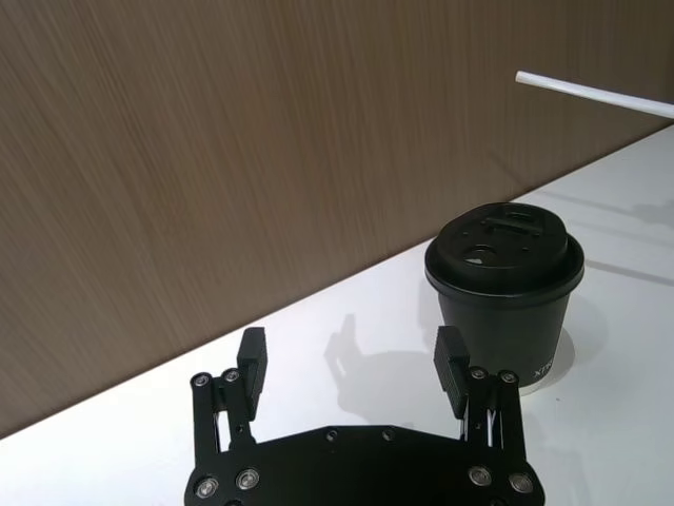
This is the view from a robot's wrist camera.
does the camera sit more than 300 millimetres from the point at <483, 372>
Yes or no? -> no
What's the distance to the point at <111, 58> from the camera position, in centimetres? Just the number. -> 27.7
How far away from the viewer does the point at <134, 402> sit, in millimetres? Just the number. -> 339
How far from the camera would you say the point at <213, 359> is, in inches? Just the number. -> 14.4
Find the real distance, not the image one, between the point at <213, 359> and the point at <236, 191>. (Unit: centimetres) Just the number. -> 14.9
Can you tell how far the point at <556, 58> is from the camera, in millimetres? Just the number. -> 455
